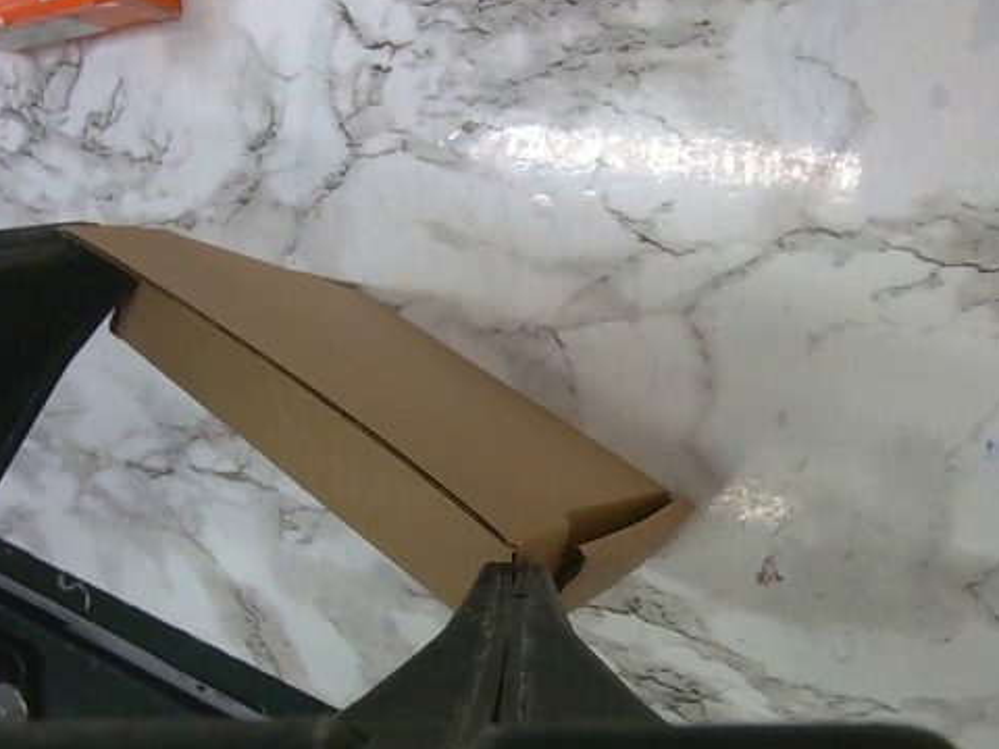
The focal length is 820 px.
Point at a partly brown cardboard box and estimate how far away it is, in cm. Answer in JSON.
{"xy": [436, 460], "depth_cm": 16.7}
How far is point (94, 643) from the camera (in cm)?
39.2
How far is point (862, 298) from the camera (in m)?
0.20
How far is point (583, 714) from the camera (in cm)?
8.1
